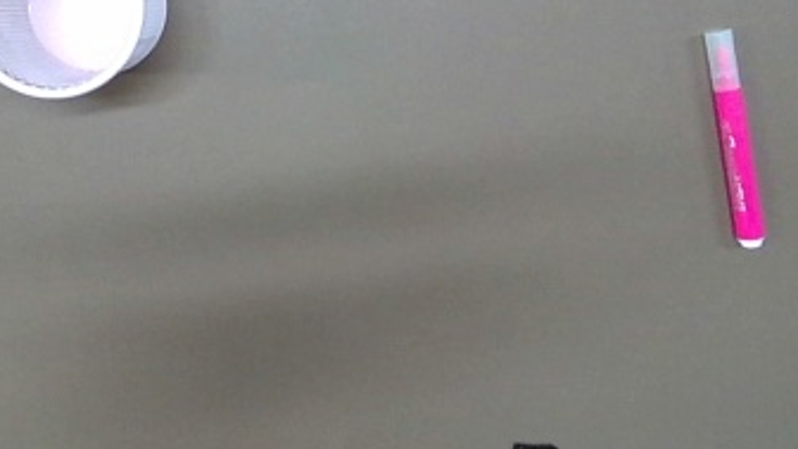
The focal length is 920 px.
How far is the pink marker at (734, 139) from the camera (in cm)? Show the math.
True size: about 13.0 cm
Opposite edges: (718, 33), (752, 249)
Size in pixels = sqrt((752 - 718)^2 + (249 - 33)^2) = 219 px
Depth = focal length * true size / size in pixels = 920 * 13.0 / 219 = 54.6 cm
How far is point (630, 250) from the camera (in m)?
0.554
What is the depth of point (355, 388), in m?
0.565
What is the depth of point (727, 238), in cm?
55.3
